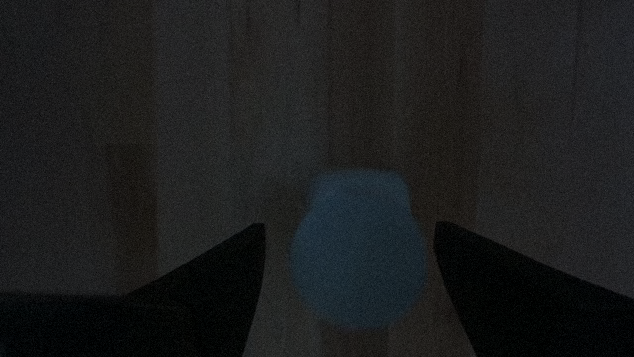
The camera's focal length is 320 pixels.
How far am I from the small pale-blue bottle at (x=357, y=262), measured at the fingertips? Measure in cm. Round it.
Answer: approx. 2 cm
